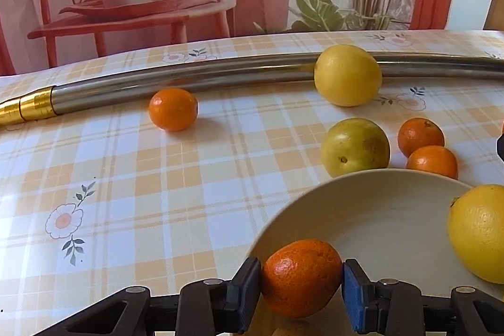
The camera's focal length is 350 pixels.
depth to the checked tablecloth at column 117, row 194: 8.9 inches.
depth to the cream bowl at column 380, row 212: 8.6 inches.
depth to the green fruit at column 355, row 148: 8.6 inches.
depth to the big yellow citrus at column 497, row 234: 6.5 inches.
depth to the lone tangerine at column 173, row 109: 10.2 inches.
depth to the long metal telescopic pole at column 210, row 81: 12.2 inches.
